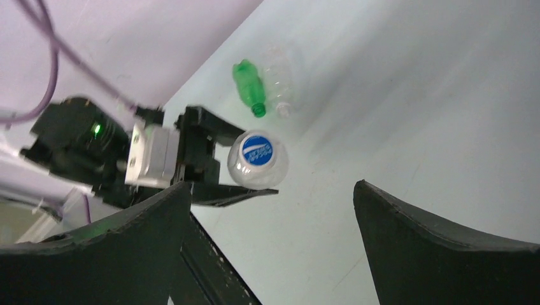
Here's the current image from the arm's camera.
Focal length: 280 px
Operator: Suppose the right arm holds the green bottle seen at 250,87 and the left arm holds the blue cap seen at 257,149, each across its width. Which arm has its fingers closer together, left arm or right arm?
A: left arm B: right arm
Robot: A: left arm
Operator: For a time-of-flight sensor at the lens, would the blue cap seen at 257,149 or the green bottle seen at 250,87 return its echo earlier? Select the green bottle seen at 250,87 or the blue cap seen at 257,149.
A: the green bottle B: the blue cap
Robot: B: the blue cap
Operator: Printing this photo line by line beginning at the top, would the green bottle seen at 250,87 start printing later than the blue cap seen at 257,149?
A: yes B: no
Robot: B: no
